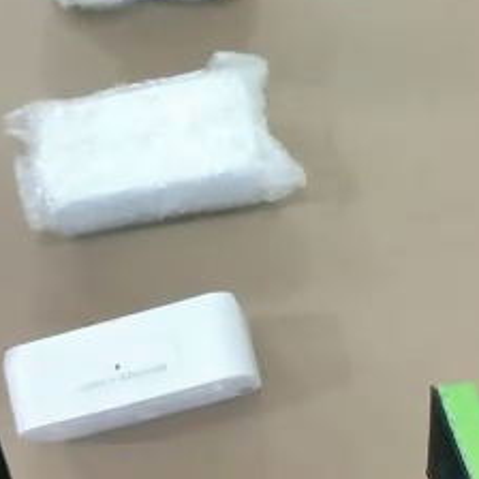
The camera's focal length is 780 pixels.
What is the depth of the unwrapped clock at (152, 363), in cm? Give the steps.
True size ≈ 13.6 cm
Endpoints: (9, 403), (250, 337)
Size in the image = √((250 - 9)² + (403 - 337)²) = 250 px
Depth = focal length · true size / size in the image = 780 · 13.6 / 250 = 42.4 cm
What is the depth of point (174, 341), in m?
0.398
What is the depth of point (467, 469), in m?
0.112
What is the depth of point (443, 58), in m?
0.523
